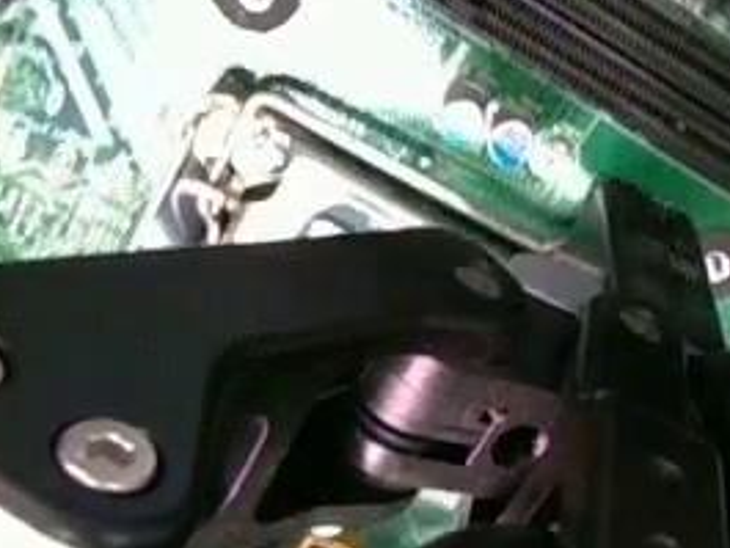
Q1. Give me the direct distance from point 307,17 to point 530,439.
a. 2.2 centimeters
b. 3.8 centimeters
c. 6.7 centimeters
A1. c. 6.7 centimeters

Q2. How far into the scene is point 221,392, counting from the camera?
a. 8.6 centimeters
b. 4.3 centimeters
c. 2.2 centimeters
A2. a. 8.6 centimeters

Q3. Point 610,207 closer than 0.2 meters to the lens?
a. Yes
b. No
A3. a. Yes

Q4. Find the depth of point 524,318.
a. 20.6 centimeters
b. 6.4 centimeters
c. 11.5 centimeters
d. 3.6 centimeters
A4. c. 11.5 centimeters

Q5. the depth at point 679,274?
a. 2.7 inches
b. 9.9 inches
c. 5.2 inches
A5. c. 5.2 inches

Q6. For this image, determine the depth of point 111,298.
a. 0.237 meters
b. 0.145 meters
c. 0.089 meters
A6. c. 0.089 meters

